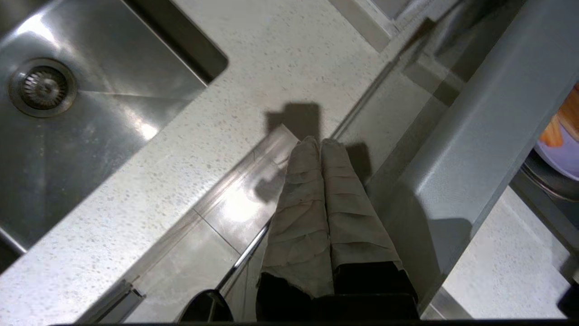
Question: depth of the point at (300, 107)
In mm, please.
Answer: about 364 mm

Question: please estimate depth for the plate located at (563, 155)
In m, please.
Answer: about 0.363 m

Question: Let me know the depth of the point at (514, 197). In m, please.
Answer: about 0.405 m

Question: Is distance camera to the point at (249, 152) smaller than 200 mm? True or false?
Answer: false

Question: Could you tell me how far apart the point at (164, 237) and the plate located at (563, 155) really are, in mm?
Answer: about 505 mm

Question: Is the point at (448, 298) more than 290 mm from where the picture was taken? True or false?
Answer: true

